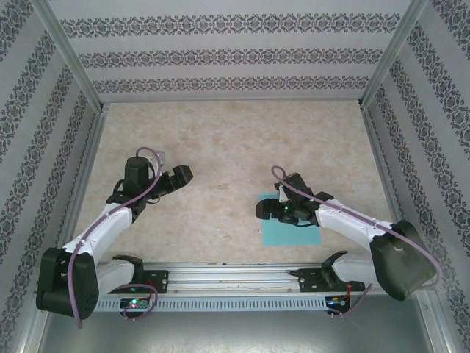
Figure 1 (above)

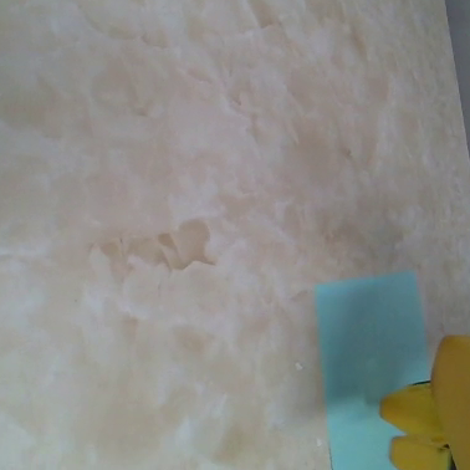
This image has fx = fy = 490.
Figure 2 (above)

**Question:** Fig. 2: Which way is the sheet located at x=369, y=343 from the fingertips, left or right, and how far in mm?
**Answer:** right 139 mm

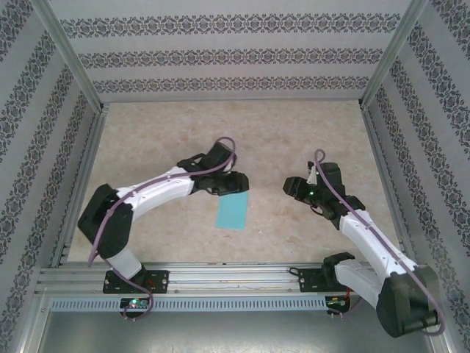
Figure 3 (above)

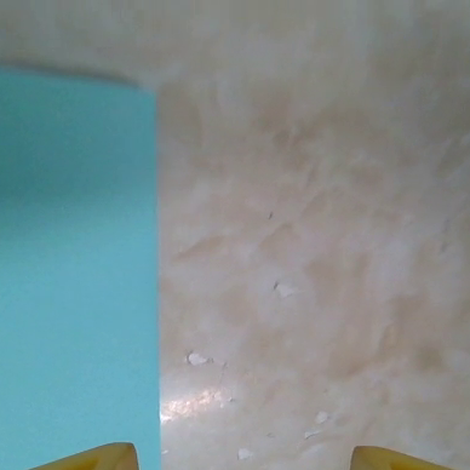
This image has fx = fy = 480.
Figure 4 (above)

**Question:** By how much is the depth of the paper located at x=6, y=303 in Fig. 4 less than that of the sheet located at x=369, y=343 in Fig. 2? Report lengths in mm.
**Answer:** 245 mm

